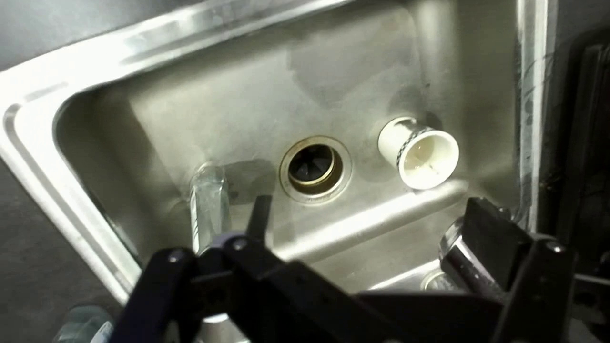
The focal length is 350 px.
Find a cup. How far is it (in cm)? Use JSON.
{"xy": [421, 152], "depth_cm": 49.1}
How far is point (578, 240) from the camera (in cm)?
49.4
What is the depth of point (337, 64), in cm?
47.5
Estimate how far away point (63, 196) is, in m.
0.325
